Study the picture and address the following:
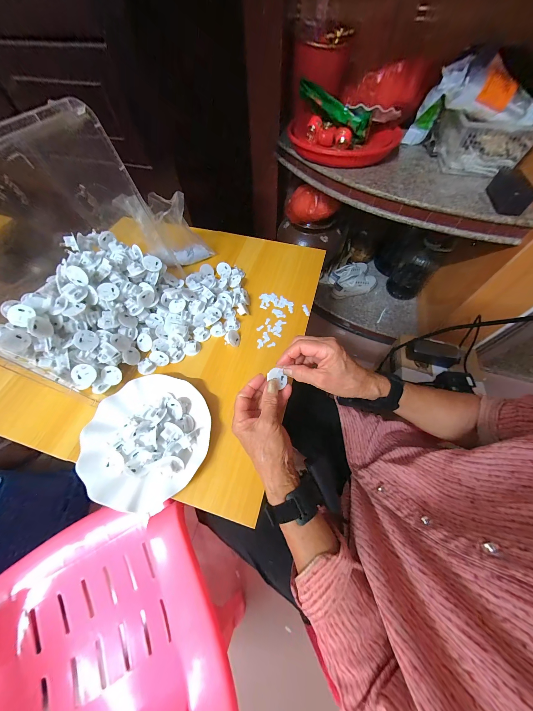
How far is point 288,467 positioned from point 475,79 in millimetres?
979

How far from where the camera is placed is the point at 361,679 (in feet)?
0.69

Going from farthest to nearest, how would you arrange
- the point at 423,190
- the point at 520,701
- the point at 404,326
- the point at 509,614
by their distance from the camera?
the point at 404,326, the point at 423,190, the point at 509,614, the point at 520,701

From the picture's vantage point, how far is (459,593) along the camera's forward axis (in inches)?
7.32

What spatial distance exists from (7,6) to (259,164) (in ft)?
2.28

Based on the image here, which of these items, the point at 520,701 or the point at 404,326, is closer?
the point at 520,701

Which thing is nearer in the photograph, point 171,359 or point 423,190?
point 171,359

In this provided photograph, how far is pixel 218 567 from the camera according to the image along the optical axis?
696 mm

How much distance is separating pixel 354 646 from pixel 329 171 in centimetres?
99.1

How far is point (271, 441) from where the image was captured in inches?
11.25

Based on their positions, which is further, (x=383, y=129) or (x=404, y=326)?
(x=404, y=326)

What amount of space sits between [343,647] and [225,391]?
0.32m

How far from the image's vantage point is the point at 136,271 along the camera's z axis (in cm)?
41.4

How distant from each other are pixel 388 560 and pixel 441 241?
108.5 cm

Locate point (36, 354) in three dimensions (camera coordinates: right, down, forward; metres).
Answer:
(-0.363, -0.001, 0.358)

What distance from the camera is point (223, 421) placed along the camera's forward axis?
0.36 metres

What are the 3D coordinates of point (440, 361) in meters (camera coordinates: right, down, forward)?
(0.533, 0.020, 0.695)

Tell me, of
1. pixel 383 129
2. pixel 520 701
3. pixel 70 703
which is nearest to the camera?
pixel 520 701

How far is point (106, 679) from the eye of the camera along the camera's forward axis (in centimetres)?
40.2

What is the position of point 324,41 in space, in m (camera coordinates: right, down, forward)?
(0.172, -0.933, 0.676)

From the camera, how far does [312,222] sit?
962mm

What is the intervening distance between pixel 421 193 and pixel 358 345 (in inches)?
24.92

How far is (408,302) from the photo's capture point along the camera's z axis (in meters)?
1.14
